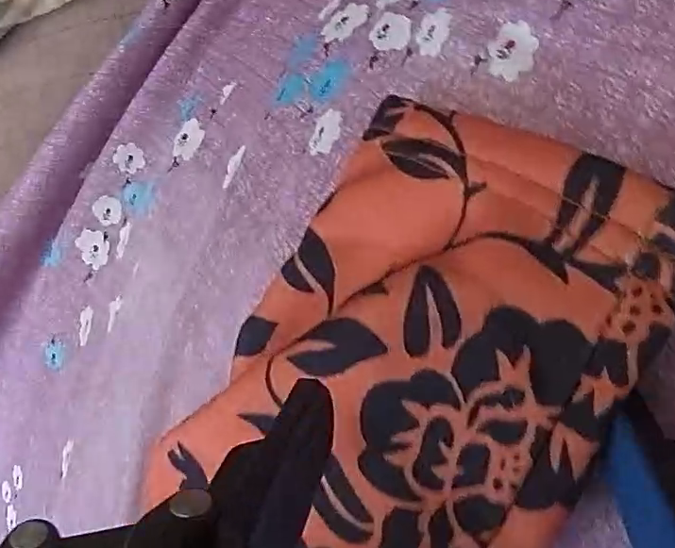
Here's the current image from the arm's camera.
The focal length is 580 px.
### Give me the depth of the spot at pixel <196, 255>.
Around 25.7 cm.

### Estimate, in the real 3D scene, the distance from the spot at pixel <105, 274> to the spot at pixel <304, 430>.
Around 27.2 cm.

### Check which of the spot at pixel <304, 430> and the spot at pixel <343, 116> is farther from the camera.
The spot at pixel <343, 116>.

